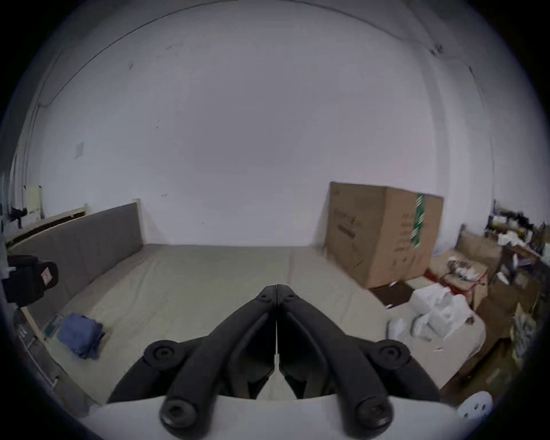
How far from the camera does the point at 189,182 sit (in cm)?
104.5

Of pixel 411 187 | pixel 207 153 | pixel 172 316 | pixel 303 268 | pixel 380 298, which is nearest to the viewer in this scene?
pixel 172 316

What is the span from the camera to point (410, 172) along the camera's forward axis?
3.764 feet

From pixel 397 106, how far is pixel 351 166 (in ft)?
2.778

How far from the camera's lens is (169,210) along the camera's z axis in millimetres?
1073

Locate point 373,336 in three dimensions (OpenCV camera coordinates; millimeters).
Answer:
(339, 400, 400)

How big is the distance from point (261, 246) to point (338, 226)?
0.566 m

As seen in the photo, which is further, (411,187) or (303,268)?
(411,187)

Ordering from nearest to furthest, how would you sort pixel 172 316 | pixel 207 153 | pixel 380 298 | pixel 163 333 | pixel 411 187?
pixel 163 333, pixel 172 316, pixel 380 298, pixel 207 153, pixel 411 187

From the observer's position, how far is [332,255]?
3.489 ft

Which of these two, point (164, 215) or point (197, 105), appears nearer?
point (197, 105)

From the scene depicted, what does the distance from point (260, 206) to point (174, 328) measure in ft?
2.947

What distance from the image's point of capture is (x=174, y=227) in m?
1.108

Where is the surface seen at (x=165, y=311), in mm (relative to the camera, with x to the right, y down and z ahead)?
(-421, 351, 471)

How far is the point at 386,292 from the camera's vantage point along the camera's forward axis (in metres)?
0.621

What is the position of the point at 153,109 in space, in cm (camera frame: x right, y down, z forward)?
(-96.3, -88.4, 85.4)

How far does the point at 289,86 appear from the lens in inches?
36.14

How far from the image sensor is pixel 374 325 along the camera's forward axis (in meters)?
0.449

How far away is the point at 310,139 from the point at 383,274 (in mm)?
963

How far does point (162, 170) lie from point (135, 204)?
0.363m

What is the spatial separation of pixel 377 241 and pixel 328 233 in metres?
0.545

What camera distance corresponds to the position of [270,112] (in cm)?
97.2
